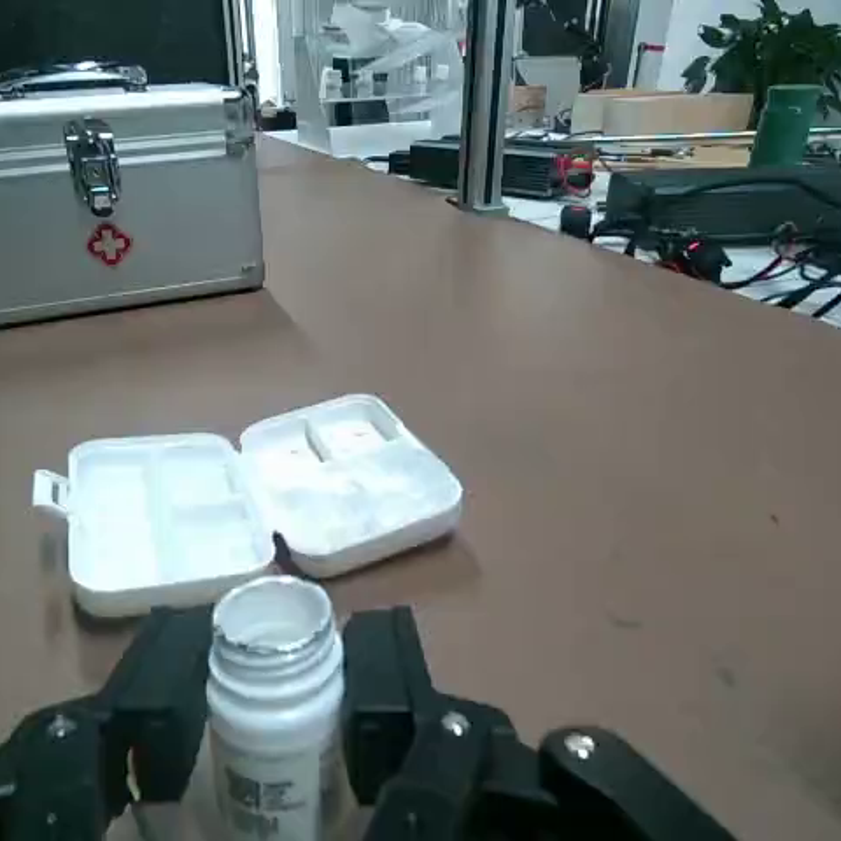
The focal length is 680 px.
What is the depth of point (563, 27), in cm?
153.3
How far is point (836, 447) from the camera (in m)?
0.335
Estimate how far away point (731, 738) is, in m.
0.198
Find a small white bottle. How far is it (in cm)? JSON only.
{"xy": [274, 687], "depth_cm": 12.0}
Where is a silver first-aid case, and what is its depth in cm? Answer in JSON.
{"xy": [83, 188], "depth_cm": 49.0}
